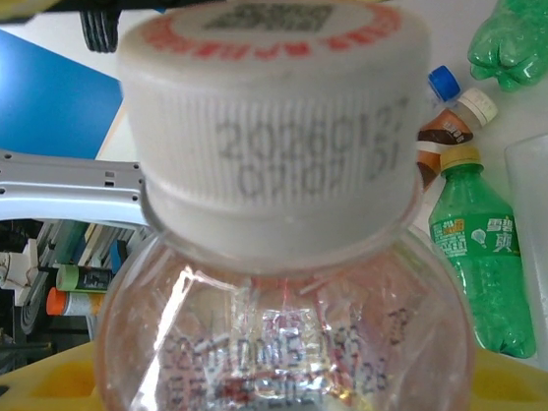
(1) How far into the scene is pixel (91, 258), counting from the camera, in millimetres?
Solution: 952 millimetres
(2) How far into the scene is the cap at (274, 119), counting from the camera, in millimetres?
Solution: 45 millimetres
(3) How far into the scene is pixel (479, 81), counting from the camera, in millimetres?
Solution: 348 millimetres
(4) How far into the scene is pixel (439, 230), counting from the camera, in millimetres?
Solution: 291 millimetres
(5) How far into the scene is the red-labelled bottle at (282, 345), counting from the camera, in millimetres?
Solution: 56 millimetres
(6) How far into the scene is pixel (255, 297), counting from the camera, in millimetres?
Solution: 58 millimetres
